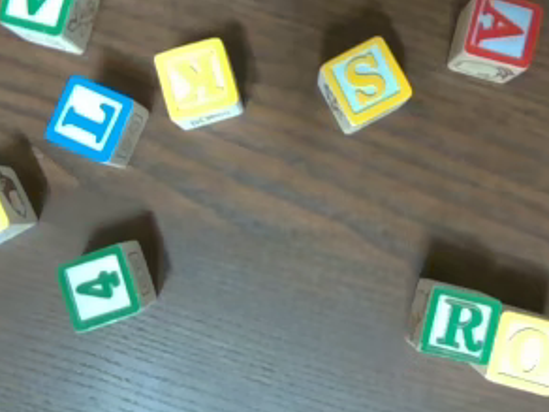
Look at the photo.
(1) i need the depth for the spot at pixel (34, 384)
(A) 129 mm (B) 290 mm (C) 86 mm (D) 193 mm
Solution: B
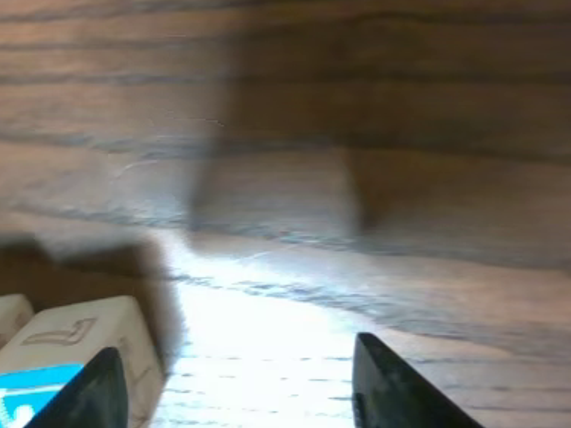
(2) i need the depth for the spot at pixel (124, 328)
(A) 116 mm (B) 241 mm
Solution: A
